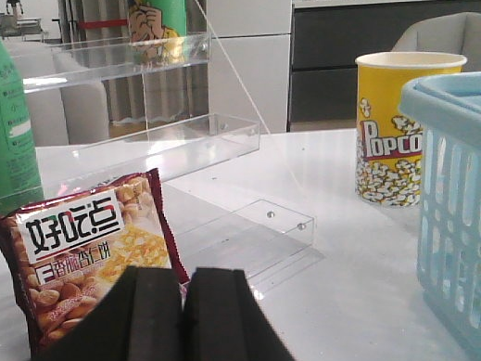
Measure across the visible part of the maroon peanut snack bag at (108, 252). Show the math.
True span ≈ 14.4 cm
Edges: (13, 285), (171, 232)
Apparent span = √((171 - 13)² + (285 - 232)²) = 167 px
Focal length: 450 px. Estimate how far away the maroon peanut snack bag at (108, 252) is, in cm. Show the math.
Distance from the camera = focal length · true span / apparent span = 450 · 14.4 / 167 = 38.8 cm
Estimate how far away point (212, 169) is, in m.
0.735
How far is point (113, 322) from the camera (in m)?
0.088
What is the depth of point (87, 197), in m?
0.374
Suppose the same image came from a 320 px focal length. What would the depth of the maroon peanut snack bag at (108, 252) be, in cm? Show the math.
Distance from the camera = focal length · true span / apparent span = 320 · 14.4 / 167 = 27.6 cm
